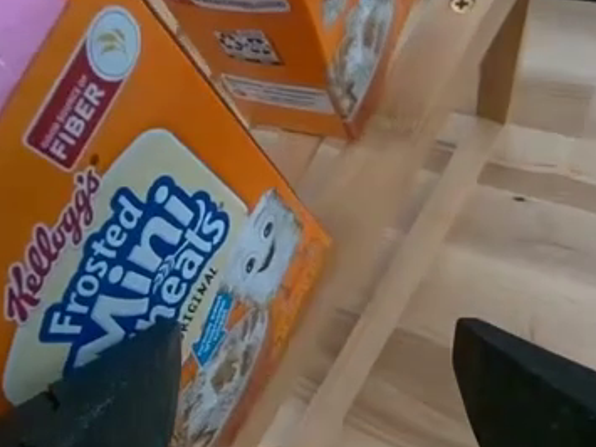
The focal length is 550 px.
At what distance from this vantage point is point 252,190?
0.122 metres

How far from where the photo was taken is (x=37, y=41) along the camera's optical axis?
0.066 meters

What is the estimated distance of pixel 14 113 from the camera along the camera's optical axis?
0.216ft

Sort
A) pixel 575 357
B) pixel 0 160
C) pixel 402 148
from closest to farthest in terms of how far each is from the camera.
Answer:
pixel 0 160, pixel 402 148, pixel 575 357

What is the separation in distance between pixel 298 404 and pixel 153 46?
0.283 meters

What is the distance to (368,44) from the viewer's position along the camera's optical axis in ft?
0.543

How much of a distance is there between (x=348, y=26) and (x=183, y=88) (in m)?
0.070

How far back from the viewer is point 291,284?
15.9 cm

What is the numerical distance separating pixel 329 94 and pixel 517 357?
9.5 cm

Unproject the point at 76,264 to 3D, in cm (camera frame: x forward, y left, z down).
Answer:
(8.2, 3.4, 0.6)

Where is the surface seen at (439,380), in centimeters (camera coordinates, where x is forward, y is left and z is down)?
(31.4, -8.1, 9.1)

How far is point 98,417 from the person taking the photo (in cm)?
6.5

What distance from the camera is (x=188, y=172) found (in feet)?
0.328

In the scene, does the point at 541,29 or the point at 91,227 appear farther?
the point at 541,29

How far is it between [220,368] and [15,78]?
0.299ft

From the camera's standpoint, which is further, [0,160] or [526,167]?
[526,167]

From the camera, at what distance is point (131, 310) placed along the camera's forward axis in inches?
3.81

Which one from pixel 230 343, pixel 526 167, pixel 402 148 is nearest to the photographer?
pixel 230 343

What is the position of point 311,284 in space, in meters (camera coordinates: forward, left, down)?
(0.173, -0.004, 0.020)

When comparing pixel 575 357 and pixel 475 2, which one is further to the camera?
pixel 575 357

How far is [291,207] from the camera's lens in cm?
14.3

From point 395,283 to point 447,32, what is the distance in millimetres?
177

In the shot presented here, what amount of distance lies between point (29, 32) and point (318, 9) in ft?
0.255
